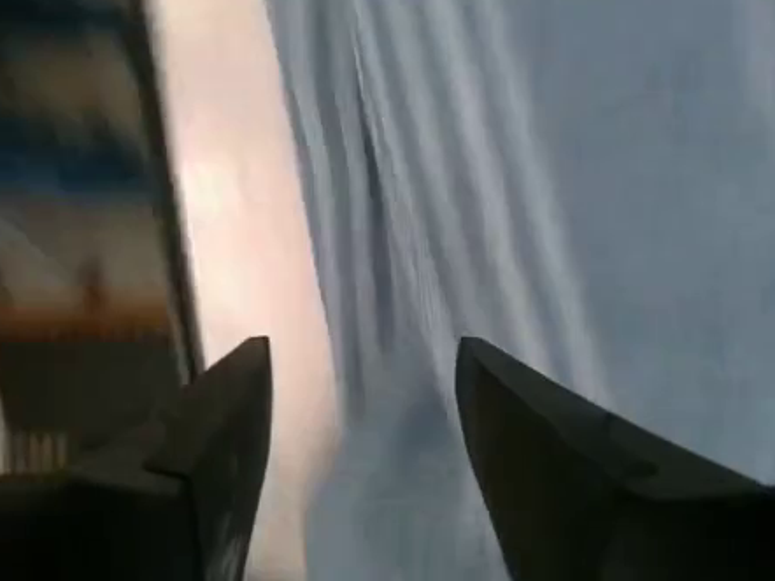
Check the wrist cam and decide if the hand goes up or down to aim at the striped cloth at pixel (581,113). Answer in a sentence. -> Nudge it up.
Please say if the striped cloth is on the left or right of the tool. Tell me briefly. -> Right, as far as I can tell.
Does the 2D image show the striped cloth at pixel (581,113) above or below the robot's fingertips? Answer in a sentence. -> In the 2D image, the striped cloth at pixel (581,113) is above the robot's fingertips.
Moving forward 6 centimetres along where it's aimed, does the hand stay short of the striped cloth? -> yes
